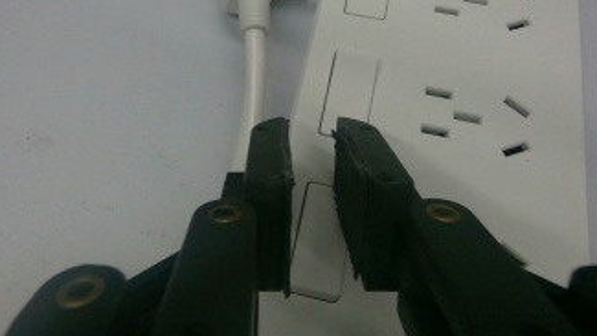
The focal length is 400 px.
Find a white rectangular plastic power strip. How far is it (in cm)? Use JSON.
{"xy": [443, 57], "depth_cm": 12.7}
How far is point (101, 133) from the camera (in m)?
0.148
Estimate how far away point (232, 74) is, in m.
0.156
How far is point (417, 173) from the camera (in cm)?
11.4
